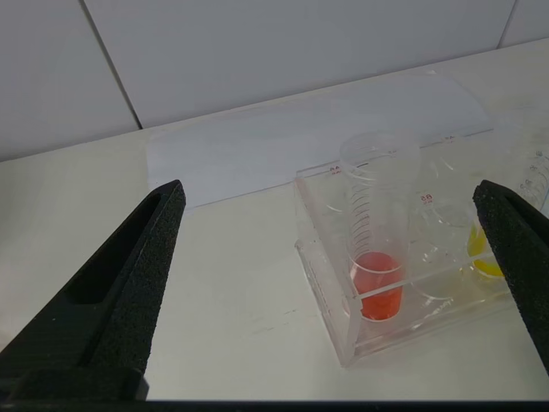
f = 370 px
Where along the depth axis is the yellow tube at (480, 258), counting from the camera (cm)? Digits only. 19.5
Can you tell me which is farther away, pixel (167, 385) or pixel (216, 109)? pixel (216, 109)
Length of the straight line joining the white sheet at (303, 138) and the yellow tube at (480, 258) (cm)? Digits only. 18.7
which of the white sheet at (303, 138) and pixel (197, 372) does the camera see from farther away white sheet at (303, 138)
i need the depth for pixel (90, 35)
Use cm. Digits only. 29.5
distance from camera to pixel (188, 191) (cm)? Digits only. 30.7
